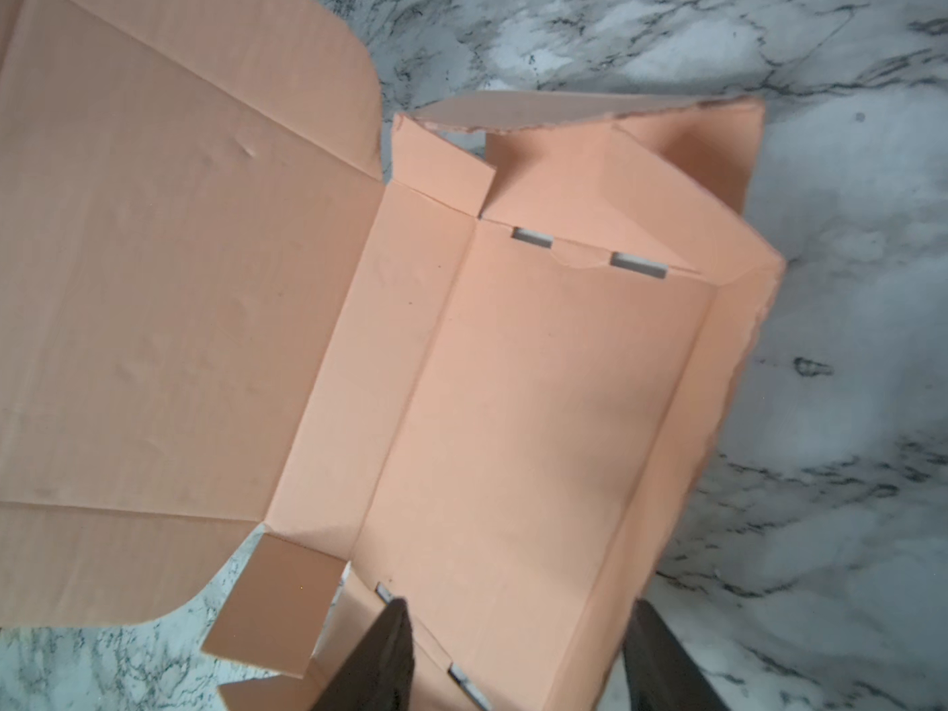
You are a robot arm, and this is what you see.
(1) Where does the cardboard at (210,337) lie vertically with respect to the gripper's line of approach, according to the wrist camera?
Solution: 1.5 inches up
(2) Find the distance between the cardboard and the camera.
Solution: 5.2 inches
(3) How far do I need to slide sideways to line up with the cardboard?
Solution: 3.7 inches left
